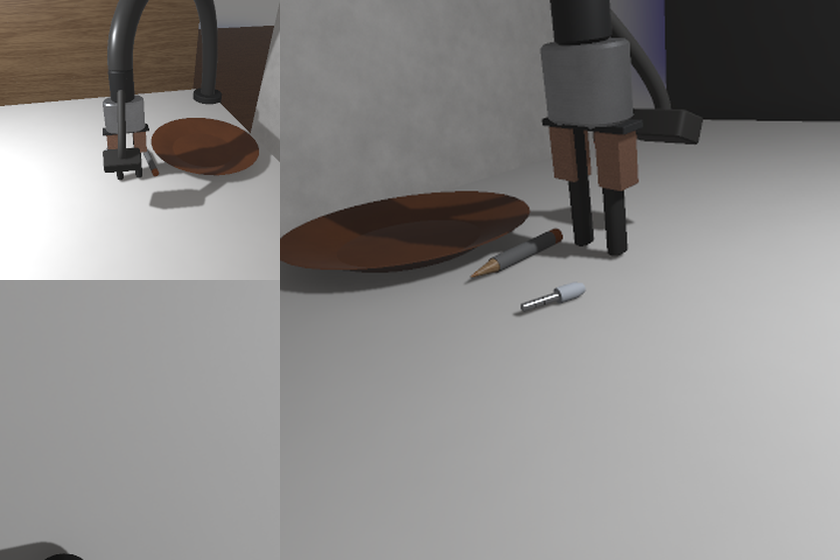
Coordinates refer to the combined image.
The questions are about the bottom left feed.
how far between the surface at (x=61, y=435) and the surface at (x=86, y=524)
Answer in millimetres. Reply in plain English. Straight-line distance, the surface at (x=61, y=435) to the surface at (x=86, y=524): 25 mm.
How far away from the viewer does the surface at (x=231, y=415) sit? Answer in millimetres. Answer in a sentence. In camera coordinates, the surface at (x=231, y=415) has a depth of 95 mm.
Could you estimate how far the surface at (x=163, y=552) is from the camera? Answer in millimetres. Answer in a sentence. The surface at (x=163, y=552) sits 102 mm from the camera.
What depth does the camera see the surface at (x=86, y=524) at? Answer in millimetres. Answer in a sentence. Looking through the camera, the surface at (x=86, y=524) is about 96 mm away.
